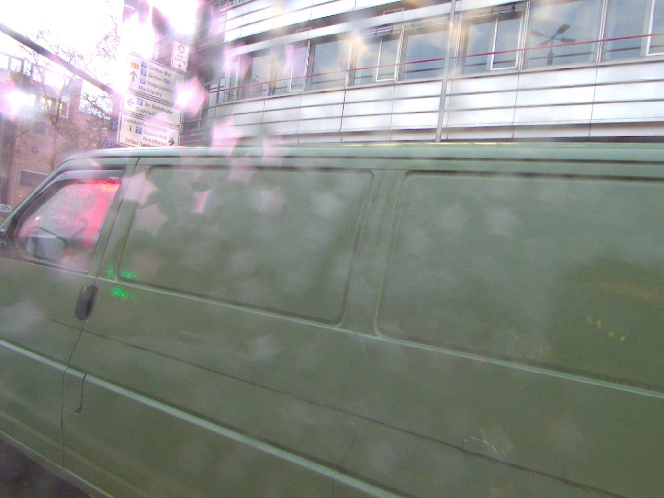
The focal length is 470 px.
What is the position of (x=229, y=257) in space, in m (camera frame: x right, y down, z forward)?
(-0.36, 0.03, 1.61)

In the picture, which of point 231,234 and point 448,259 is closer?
point 448,259

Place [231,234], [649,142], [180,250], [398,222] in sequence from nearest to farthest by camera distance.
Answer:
[649,142] → [398,222] → [231,234] → [180,250]

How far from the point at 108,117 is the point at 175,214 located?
49.1 feet

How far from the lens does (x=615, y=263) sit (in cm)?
116

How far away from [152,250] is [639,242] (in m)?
1.70

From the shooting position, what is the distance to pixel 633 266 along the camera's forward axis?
1132mm

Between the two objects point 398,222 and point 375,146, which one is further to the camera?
point 375,146

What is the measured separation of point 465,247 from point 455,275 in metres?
0.12

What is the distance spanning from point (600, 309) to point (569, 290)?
0.13m

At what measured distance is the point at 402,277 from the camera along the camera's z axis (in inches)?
58.2

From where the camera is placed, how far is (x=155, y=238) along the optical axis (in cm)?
199

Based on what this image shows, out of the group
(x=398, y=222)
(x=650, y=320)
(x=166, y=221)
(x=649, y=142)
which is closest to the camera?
(x=650, y=320)

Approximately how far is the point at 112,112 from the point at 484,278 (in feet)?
53.1

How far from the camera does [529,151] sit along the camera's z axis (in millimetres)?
1398

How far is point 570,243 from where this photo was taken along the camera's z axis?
47.4 inches

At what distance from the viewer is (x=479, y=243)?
1.26m

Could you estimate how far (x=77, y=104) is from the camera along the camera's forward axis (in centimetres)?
1442

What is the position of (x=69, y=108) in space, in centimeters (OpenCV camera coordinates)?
(-820, -420, 1442)

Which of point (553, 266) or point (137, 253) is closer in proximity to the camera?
point (553, 266)

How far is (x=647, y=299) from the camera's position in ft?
3.62

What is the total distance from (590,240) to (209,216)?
1.27m

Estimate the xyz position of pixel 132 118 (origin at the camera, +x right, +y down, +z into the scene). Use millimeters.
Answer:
(-6502, -4097, 15132)
